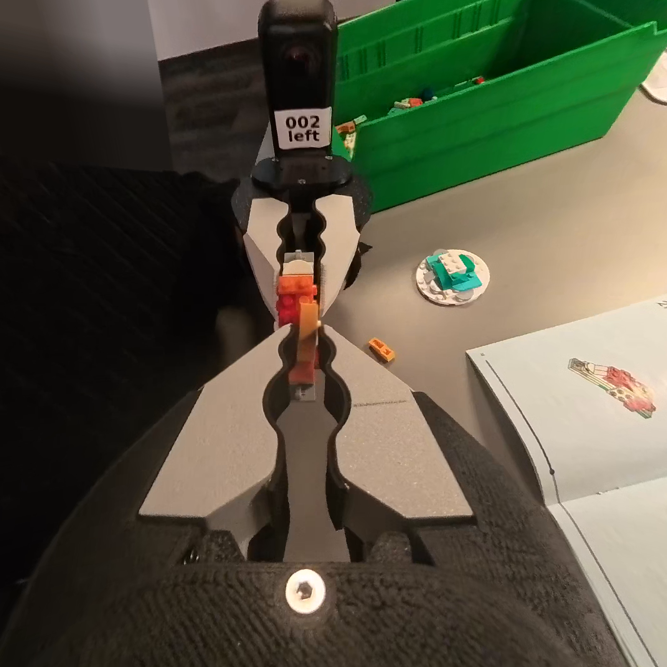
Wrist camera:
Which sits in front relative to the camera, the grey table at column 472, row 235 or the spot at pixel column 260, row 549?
spot at pixel column 260, row 549
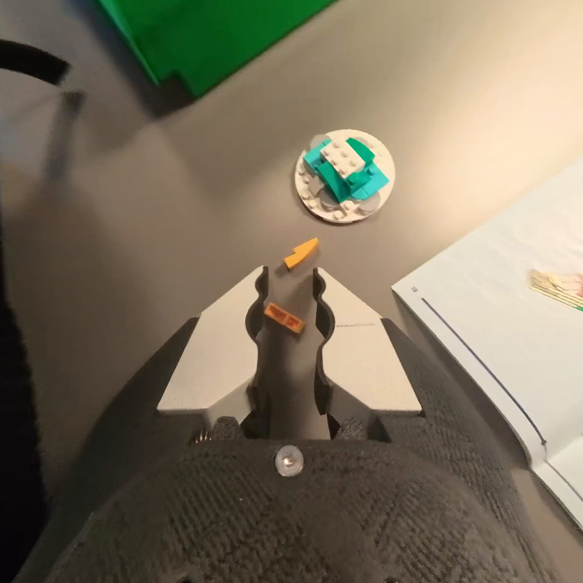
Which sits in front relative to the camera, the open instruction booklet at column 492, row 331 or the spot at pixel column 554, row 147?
open instruction booklet at column 492, row 331
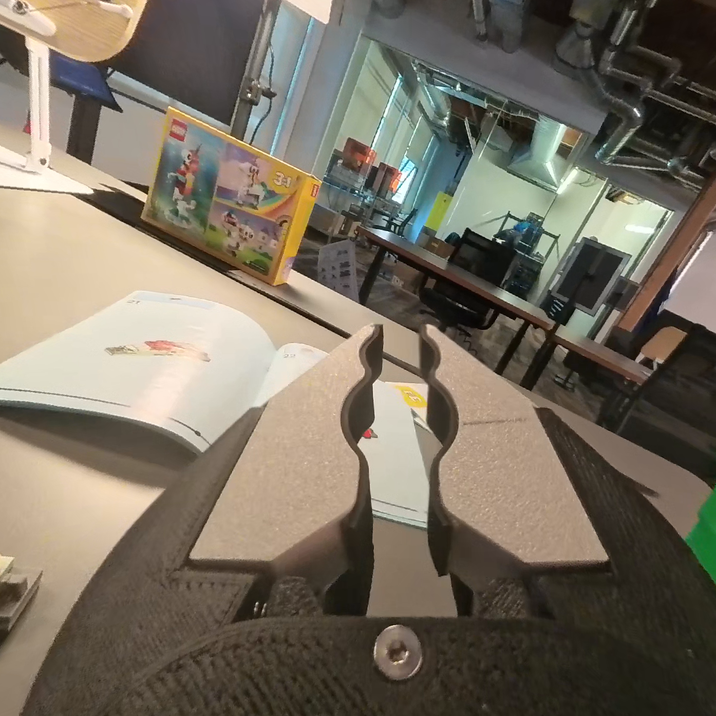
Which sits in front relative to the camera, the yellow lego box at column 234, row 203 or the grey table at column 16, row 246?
grey table
